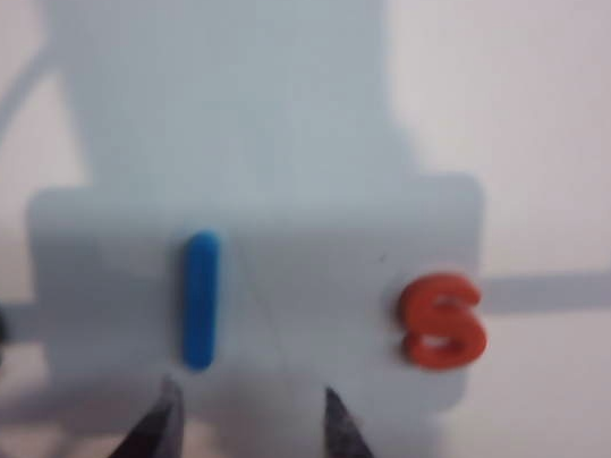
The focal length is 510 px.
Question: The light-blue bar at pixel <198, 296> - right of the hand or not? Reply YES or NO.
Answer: NO.

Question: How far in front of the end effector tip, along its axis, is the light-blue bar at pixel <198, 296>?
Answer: Roughly 1.1 in.

